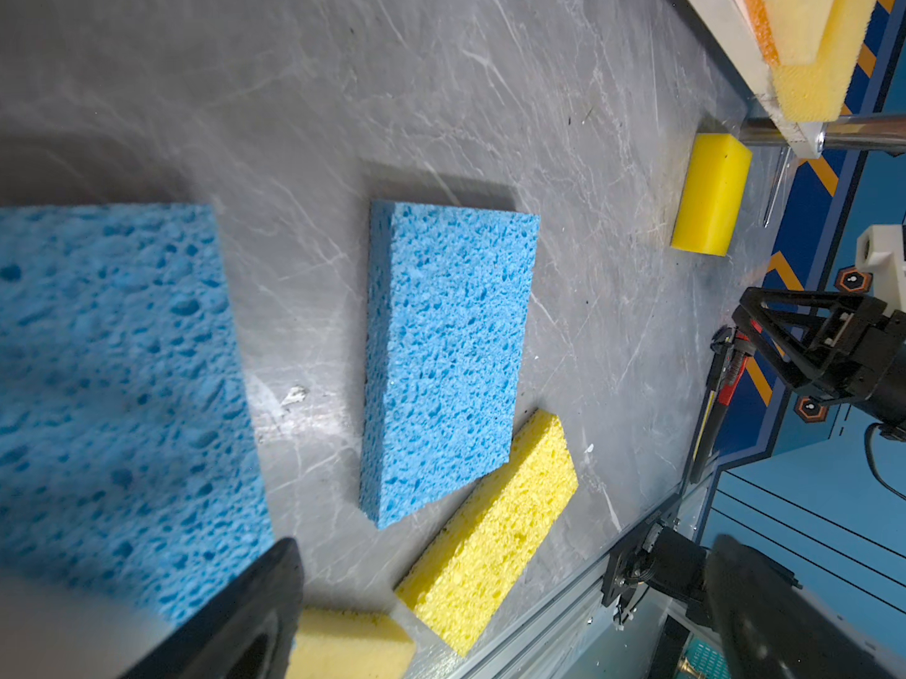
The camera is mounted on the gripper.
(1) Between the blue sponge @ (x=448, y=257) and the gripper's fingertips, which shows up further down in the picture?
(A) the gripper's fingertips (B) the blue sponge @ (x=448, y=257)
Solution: (A) the gripper's fingertips
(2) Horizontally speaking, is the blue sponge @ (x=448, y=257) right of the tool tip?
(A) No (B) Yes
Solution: (A) No
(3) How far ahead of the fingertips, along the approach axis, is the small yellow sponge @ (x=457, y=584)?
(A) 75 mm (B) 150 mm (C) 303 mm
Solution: (A) 75 mm
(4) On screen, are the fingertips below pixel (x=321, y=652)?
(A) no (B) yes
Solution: (A) no
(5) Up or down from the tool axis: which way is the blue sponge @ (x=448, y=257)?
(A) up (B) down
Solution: (A) up
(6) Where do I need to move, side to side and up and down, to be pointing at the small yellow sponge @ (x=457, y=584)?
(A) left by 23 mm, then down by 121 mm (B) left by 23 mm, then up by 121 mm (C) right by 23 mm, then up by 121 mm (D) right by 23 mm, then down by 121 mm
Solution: (A) left by 23 mm, then down by 121 mm
